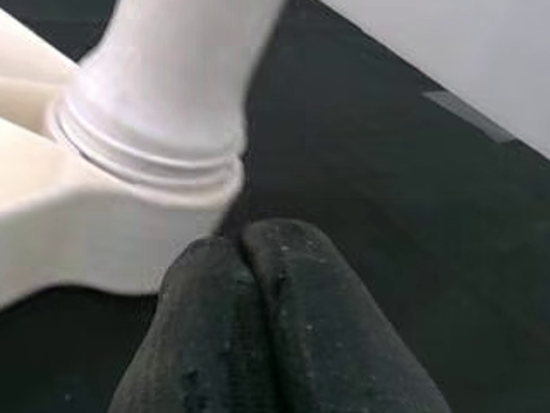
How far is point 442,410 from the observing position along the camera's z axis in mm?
65

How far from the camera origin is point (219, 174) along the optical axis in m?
0.219

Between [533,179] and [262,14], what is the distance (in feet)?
1.152

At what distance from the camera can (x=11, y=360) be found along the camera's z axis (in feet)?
0.619

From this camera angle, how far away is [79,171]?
0.199m

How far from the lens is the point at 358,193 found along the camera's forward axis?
364 millimetres

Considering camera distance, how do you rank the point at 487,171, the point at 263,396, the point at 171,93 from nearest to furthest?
1. the point at 263,396
2. the point at 171,93
3. the point at 487,171

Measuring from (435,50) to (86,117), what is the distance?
0.403 meters

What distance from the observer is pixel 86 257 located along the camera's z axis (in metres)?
0.211

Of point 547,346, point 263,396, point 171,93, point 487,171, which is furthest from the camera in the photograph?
point 487,171

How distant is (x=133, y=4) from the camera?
19.1 centimetres

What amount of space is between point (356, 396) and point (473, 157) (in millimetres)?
433

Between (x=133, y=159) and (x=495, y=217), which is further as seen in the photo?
(x=495, y=217)

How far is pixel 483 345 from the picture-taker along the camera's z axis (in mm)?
308

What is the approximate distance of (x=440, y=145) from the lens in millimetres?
468

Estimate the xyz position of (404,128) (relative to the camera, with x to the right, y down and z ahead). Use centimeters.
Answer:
(8.3, -5.1, 46.1)

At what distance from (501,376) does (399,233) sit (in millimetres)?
84

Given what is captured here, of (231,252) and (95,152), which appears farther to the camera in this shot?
(95,152)

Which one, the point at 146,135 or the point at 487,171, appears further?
the point at 487,171

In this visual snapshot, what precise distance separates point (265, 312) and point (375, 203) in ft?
0.957

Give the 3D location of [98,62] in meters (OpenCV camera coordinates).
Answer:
(-0.052, -0.042, 0.201)

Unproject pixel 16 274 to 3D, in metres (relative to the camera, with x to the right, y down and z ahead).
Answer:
(-0.074, 0.020, 0.196)

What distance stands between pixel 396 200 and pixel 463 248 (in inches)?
1.62
